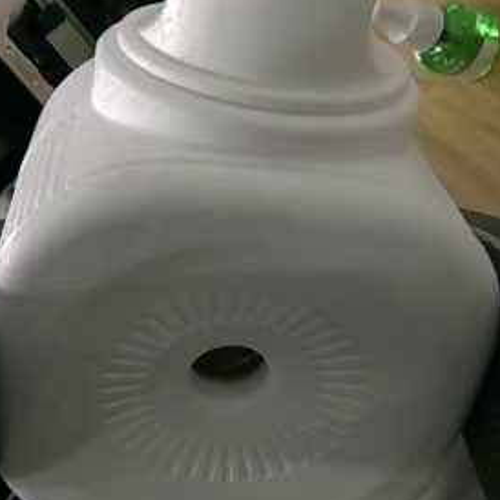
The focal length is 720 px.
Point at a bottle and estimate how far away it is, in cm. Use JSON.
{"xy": [453, 37], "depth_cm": 40.4}
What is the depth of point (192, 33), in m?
0.075
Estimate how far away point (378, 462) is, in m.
0.086
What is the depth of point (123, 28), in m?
0.086
